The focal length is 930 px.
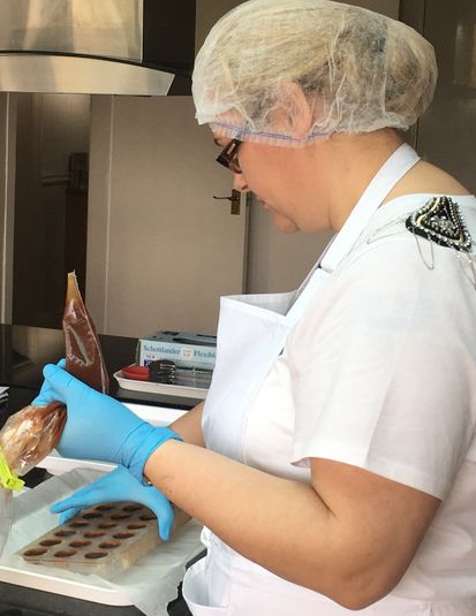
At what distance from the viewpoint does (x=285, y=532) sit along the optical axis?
0.89 metres

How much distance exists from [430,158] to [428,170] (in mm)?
2665

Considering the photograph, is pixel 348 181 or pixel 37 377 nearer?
pixel 348 181

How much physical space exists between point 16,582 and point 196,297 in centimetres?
358

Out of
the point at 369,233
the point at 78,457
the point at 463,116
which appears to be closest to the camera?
the point at 369,233

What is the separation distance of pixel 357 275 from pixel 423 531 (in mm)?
247

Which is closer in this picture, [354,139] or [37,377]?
[354,139]

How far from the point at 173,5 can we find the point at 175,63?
8.7 inches

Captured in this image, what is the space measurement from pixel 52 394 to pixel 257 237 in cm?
345

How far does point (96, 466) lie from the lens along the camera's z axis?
160 cm

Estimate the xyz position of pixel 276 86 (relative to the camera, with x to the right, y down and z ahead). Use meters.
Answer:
(0.04, -0.24, 1.01)

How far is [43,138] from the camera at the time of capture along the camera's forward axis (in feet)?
20.4

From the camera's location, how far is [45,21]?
201 centimetres

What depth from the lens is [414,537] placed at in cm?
85

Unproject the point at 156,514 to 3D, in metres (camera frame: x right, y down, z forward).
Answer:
(-0.12, 0.29, 1.33)

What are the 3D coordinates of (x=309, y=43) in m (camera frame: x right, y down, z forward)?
(0.08, -0.28, 0.99)

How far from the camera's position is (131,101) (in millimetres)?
4684

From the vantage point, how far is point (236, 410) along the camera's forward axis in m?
1.07

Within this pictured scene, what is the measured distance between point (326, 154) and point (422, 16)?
2848mm

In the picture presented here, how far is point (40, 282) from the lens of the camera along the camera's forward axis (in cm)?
622

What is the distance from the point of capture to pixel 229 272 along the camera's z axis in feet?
15.2

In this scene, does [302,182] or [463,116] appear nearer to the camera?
[302,182]

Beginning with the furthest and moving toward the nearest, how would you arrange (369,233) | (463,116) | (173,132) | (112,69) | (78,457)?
(173,132) > (463,116) > (112,69) > (78,457) > (369,233)
